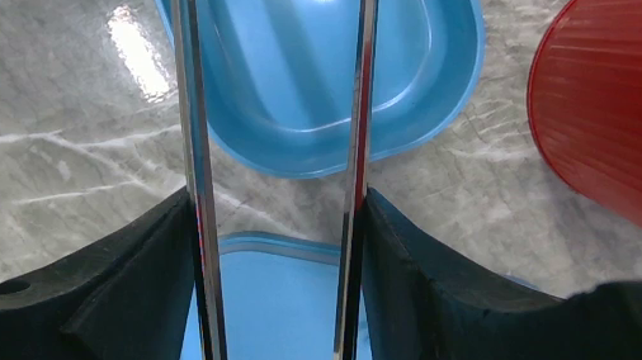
**Is the fingertip distance to the red cup shorter than 9 inches?
1. Yes
2. No**
1

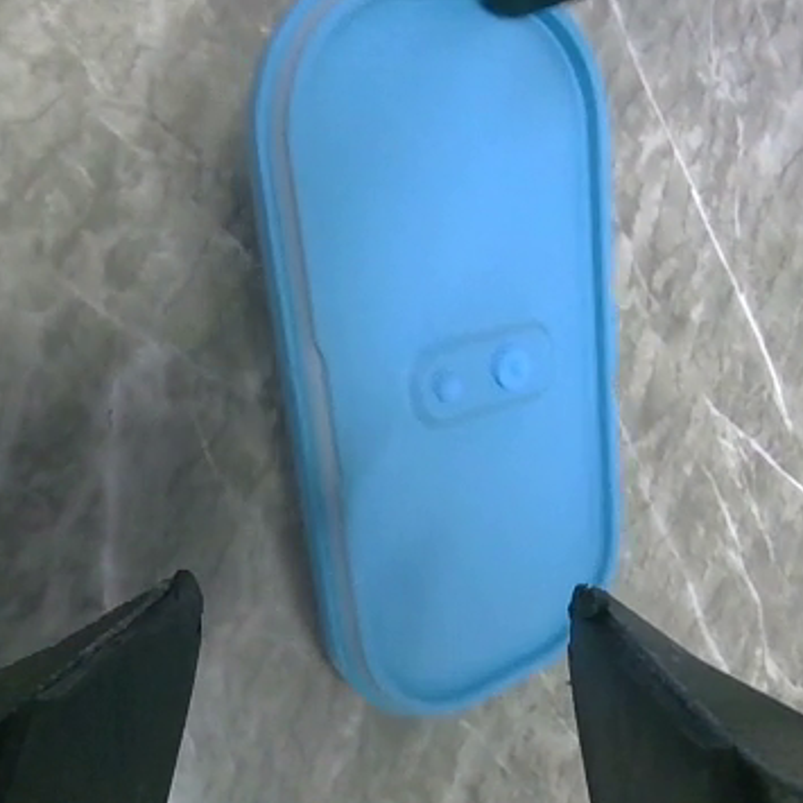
**Is the fingertip distance to the blue lid at (433, 204) shorter than 2.9 inches?
1. Yes
2. No**
2

